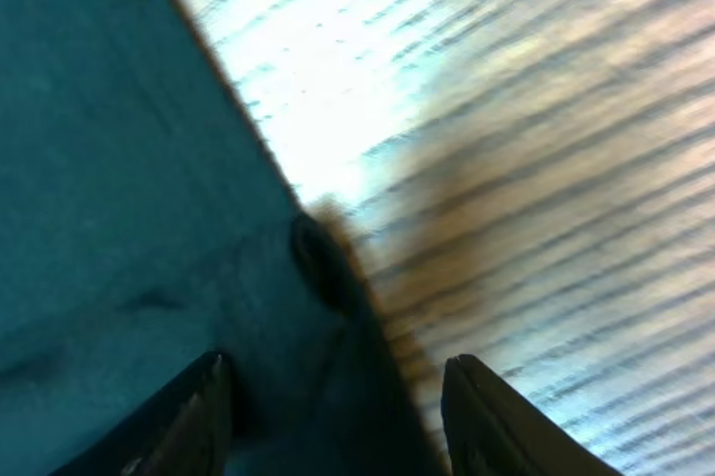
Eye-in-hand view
left-right and up-down from the gripper axis to the dark fabric near (71, 207) (cm; use signs: + is right and down): [-6.6, -1.7]
remaining fingertip advance to the dark fabric near (71, 207) (cm): 4.0
